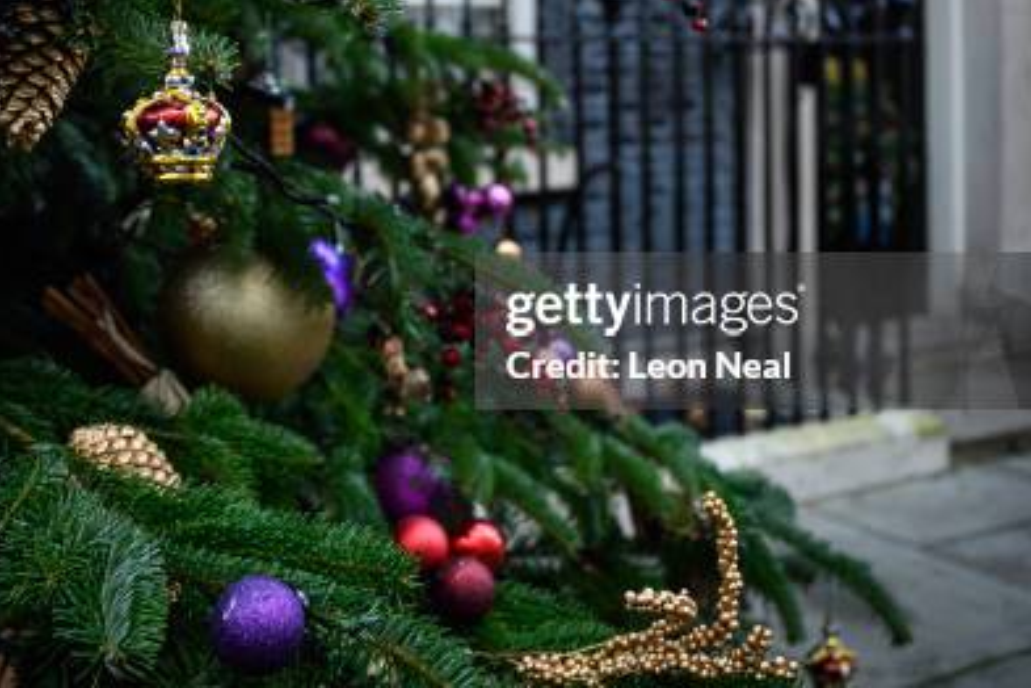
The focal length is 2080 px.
Input: Along the viewing direction, how far away is the hanging ornament at (179, 114) (mm)? Leave out the unit.
Output: 1149
Input: Does the purple bauble at (258, 623) fit in 100mm of space side to side?
Output: Yes.
Input: From this vantage point, how far off is the pine cone at (38, 45) (mm)? Leave out the unit.
Output: 1187
